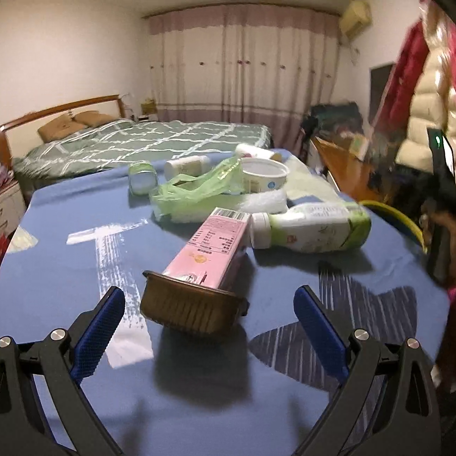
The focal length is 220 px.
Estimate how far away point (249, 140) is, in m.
1.428
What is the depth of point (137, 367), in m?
0.132
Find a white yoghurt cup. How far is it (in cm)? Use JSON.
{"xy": [265, 175], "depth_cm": 29.7}
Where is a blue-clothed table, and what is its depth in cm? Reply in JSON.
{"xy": [44, 288], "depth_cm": 18.3}
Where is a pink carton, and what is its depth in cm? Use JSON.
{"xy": [212, 246], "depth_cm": 16.1}
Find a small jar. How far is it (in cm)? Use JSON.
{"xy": [142, 177], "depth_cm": 33.5}
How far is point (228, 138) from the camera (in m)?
1.503
